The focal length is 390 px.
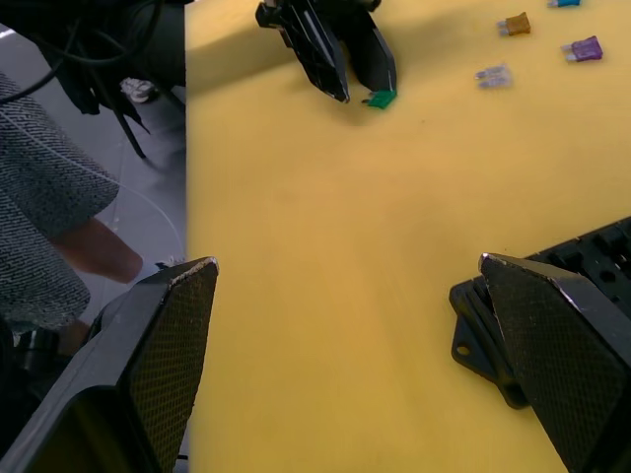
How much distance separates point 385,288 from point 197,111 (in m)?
0.20

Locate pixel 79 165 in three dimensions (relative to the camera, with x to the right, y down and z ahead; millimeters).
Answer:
(-343, -97, 553)

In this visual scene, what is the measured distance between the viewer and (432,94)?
0.807 feet

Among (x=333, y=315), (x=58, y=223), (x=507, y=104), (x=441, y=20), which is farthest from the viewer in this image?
(x=58, y=223)

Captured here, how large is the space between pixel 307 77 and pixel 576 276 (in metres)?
0.25

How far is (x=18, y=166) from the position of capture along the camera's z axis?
1.631 feet

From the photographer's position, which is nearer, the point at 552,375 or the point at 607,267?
the point at 552,375

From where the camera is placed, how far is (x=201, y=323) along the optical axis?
0.09 metres

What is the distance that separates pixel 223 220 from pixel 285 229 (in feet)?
0.13

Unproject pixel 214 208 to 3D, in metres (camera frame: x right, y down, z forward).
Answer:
(-0.061, -0.014, 0.229)

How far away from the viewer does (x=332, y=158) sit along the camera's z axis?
230 mm

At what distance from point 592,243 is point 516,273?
3.18 inches

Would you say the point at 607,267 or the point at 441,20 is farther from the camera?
the point at 441,20

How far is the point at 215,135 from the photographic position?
0.878 feet

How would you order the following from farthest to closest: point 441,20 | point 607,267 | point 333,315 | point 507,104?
1. point 441,20
2. point 507,104
3. point 333,315
4. point 607,267

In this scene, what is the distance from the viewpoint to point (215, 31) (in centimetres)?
35.5

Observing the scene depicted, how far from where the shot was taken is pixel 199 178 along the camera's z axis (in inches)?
9.73

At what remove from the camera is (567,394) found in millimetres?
70

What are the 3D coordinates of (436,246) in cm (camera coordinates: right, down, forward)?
(5.7, 0.7, 18.4)

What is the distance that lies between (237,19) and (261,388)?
0.33 m

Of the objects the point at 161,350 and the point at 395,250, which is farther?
the point at 395,250

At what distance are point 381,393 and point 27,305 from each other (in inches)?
19.60

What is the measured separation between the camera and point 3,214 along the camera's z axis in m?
0.46
